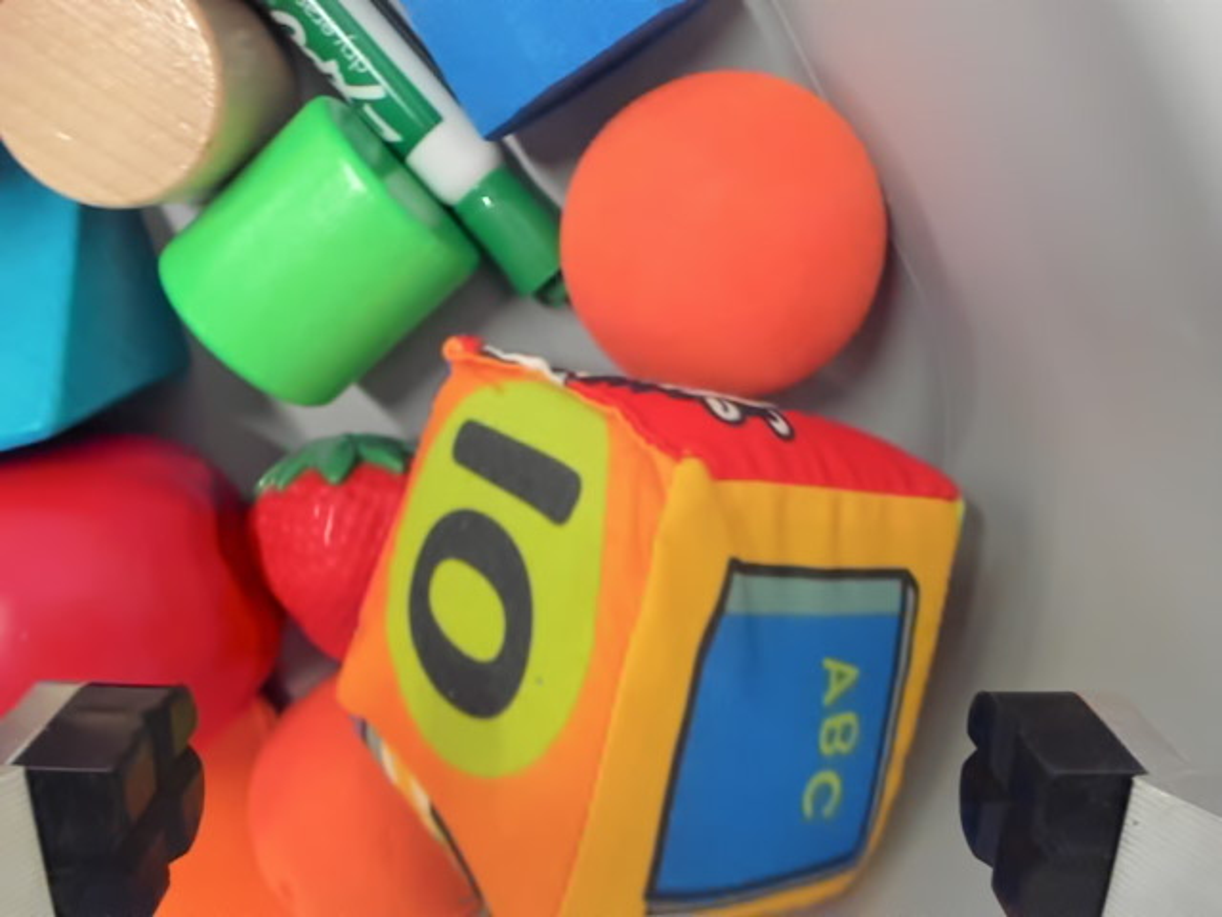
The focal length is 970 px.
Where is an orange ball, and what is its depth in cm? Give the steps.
Location: (722, 239)
Edges: (568, 202), (882, 257)
Apparent span = √((882 − 568)² + (257 − 202)²) = 319 px
Real span ≈ 5.6 cm
Distance from the camera = focal length × real span ÷ apparent span = 970 × 5.6 ÷ 319 = 17.0 cm
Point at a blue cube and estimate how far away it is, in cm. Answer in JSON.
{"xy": [510, 58], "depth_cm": 16.3}
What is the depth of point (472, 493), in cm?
16.0
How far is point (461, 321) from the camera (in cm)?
21.7
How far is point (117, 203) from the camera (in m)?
0.171
